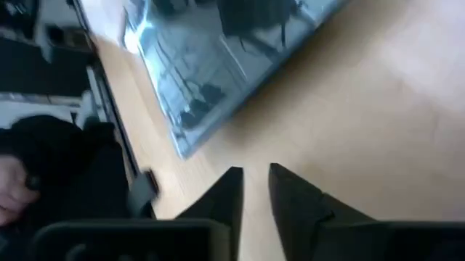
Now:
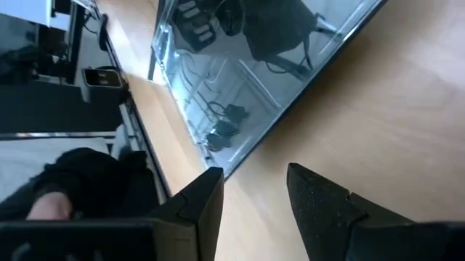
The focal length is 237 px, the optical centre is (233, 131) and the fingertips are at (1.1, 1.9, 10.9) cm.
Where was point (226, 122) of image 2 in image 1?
[201, 101]
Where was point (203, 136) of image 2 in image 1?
[176, 114]
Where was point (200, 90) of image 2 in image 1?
[178, 65]
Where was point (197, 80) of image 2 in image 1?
[175, 54]
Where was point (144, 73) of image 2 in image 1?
[116, 38]
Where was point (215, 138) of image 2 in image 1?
[189, 117]
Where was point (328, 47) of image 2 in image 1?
[302, 31]
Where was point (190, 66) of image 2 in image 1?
[167, 37]
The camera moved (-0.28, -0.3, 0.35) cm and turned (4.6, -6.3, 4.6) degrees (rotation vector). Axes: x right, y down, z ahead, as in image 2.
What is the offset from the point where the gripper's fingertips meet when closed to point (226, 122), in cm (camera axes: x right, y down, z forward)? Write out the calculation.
In image 1: (201, 101)
Lens distortion: small
With the camera's turn undone = (201, 101) rotated by (-4.6, 6.3, -4.6) degrees = (226, 122)
Shift in x = 226 - 226 = 0 px, too small to triangulate
Depth by eye ≈ 13.5 cm
Right of the camera = (x - centre x) * depth / focal length = (226 - 233) * 13.5 / 237 = -0.4 cm
Down from the camera = (y - centre y) * depth / focal length = (122 - 131) * 13.5 / 237 = -0.5 cm
Offset = (right, down, depth) - fingertips = (-0.4, -0.5, 13.5) - (1.1, 1.9, 10.9) = (-1.5, -2.4, 2.6) cm
Between the fingers? no
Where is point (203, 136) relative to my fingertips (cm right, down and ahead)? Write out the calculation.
In image 1: (176, 114)
Lens distortion: small
With the camera's turn undone = (176, 114) rotated by (-4.6, 6.3, -4.6) degrees = (203, 137)
Shift in y = 137 - 136 = 1 px, too small to triangulate
Depth by eye ≈ 15.0 cm
Right of the camera = (x - centre x) * depth / focal length = (203 - 233) * 15.0 / 237 = -1.9 cm
Down from the camera = (y - centre y) * depth / focal length = (136 - 131) * 15.0 / 237 = 0.3 cm
Offset = (right, down, depth) - fingertips = (-1.9, 0.3, 15.0) - (1.1, 1.9, 10.9) = (-3.0, -1.6, 4.1) cm
Between the fingers? no
